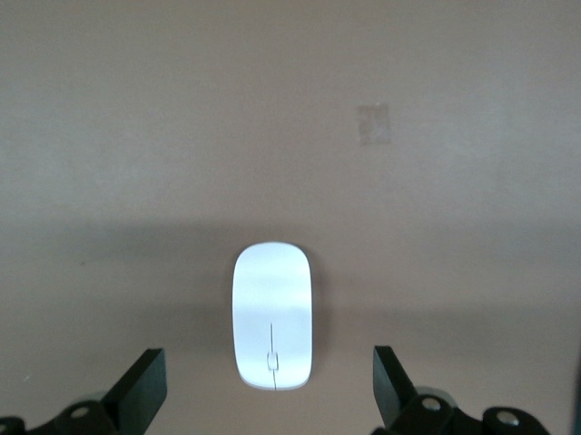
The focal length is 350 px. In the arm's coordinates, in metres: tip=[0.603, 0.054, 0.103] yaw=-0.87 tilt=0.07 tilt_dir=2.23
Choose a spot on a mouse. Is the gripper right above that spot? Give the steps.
Mouse: pixel (272, 314)
Spot straight below the gripper: (290, 290)
Gap right in the picture: about -0.014 m
Gap up in the picture: about -0.020 m
Picture right, in the arm's axes = (cos(yaw), sin(yaw)) = (cos(-0.87), sin(-0.87)) = (0.645, -0.764)
Picture up, in the arm's axes = (-sin(yaw), cos(yaw)) = (0.764, 0.645)
Move = gap right * picture right + gap up * picture up = -0.014 * (0.645, -0.764) + (-0.020) * (0.764, 0.645) = (-0.024, -0.002) m
Target = tip + move = (0.603, 0.054) + (-0.024, -0.002) = (0.579, 0.052) m
Length of the move = sqrt((-0.024)^2 + (-0.002)^2) = 0.024 m
Lined up (within 0.02 m)? 0.024 >= 0.02, so no
